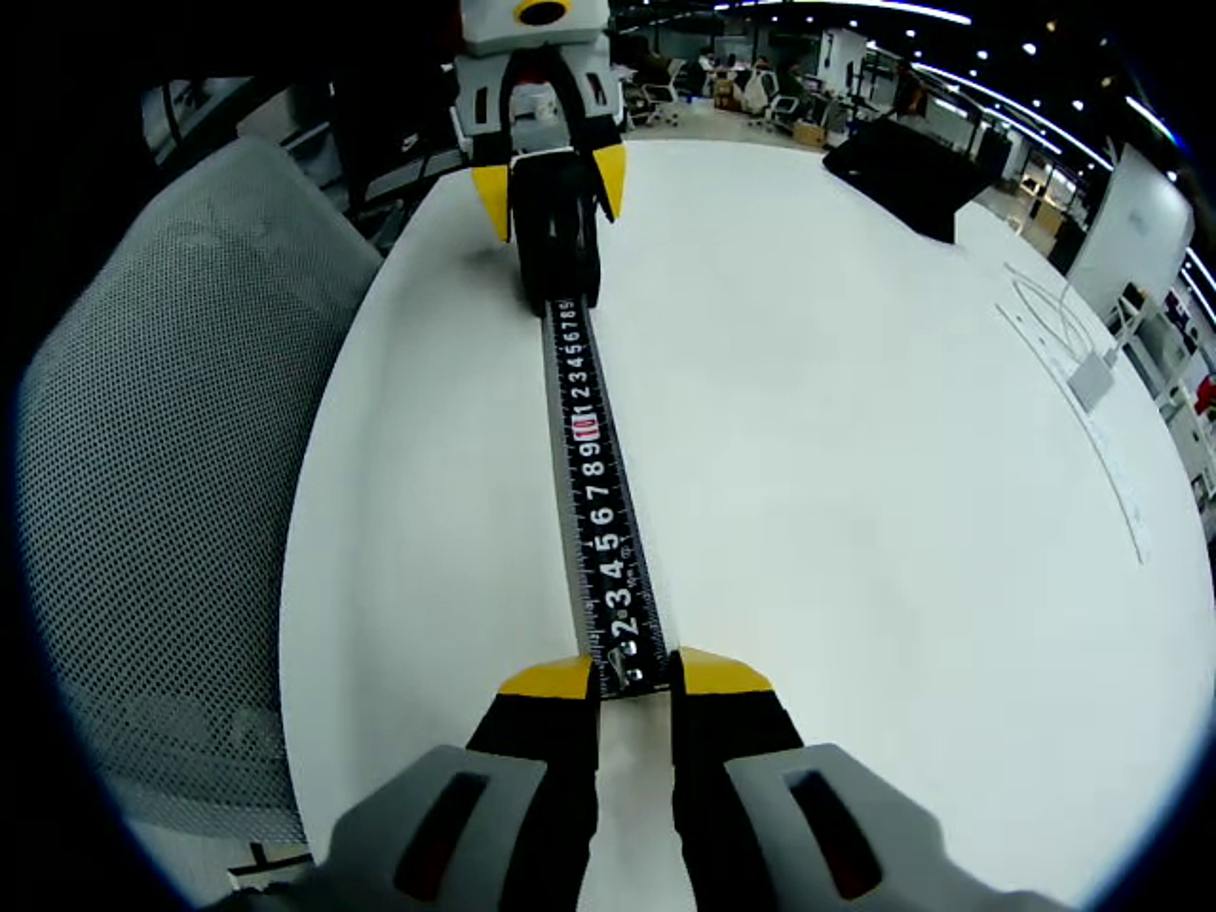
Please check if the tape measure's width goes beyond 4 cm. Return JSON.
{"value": false}
